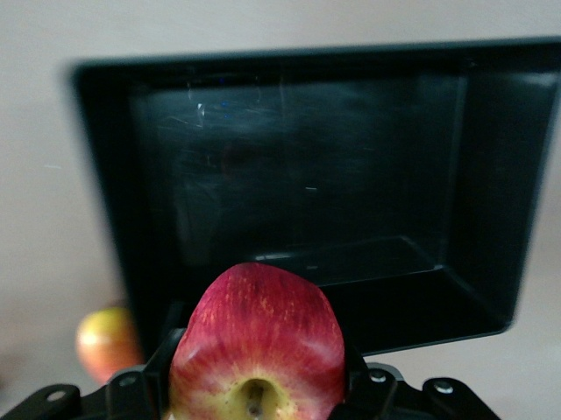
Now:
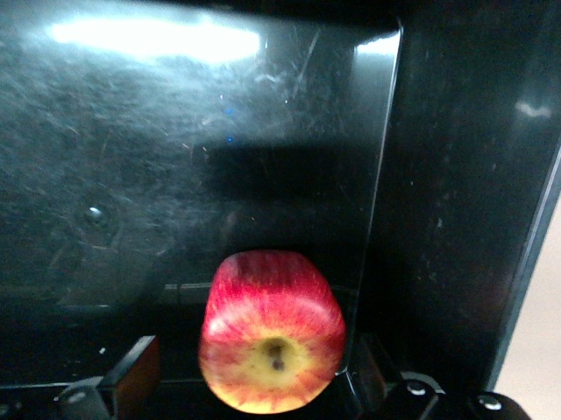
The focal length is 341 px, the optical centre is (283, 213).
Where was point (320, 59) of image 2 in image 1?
[436, 96]
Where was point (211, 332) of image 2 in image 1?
moved
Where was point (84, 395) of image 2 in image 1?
on the gripper
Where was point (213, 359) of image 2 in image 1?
moved
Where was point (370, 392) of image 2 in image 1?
on the gripper
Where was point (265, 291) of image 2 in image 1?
moved
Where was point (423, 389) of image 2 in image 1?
on the gripper
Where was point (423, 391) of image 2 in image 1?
on the gripper
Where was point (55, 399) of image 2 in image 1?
on the gripper
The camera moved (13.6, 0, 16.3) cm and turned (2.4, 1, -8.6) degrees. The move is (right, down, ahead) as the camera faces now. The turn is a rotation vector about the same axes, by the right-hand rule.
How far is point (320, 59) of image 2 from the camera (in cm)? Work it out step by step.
Same point in image 1: (436, 96)
Lens distortion: small
Without the rotation = (436, 96) rotated by (-2.4, -1, 8.6) degrees = (442, 136)
Parallax in x = 442 - 320 = 122 px
Pixels from centre = 442 - 283 = 159 px
Depth = (focal length × move right - pixels from centre × move ahead) / parallax = (341 × 13.6 - 159 × 16.3) / 122 = (4637.6 - 2591.7) / 122 = 2045.9 / 122 = 16.8 cm
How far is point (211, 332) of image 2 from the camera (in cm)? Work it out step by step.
Same point in image 1: it moved, so can't triangulate
Estimated depth ≈ 14.2 cm
